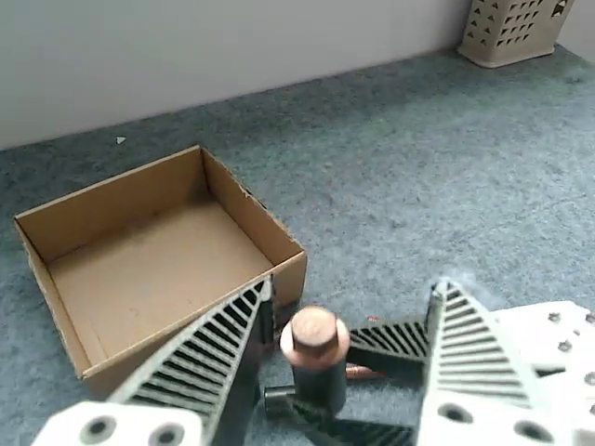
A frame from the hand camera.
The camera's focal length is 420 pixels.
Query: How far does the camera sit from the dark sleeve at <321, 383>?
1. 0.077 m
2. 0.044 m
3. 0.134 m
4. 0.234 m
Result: 3.
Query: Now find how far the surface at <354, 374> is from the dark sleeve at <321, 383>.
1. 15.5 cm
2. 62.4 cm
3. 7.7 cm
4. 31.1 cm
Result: 1.
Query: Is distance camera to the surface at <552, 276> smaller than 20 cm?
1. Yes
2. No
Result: 2.
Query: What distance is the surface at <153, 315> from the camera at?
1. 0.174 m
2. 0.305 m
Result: 2.
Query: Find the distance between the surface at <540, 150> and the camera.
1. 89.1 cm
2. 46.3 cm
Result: 2.
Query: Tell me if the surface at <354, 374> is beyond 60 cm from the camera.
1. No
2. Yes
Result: 1.
